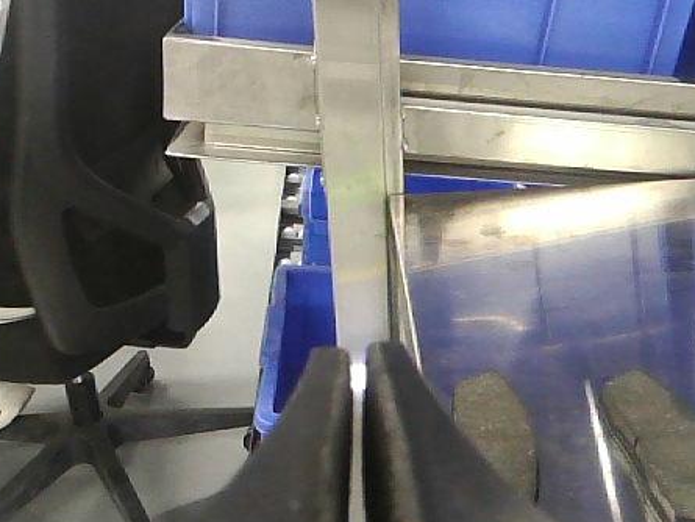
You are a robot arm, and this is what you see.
From where this photo was taken, how far away is the surface at 46,268?

99.7 cm

The surface at 341,88 vs the black office chair seen at 110,177, which is nearer the lens?

the surface at 341,88

Tell me how far into the scene the surface at 199,221 sits, measured from the camera.

120.7 cm

Tell me how far it is between the black office chair seen at 110,177 and the surface at 106,472.

53.1 cm

Depth reading at the surface at 106,472?

130.1 cm

Which one is less deep in the scene, the surface at 397,418 or the surface at 314,264?

the surface at 397,418

The surface at 662,96 is how far from the surface at 314,264?

64.2 cm

How far back from the lens is the surface at 662,96?

64.1 cm

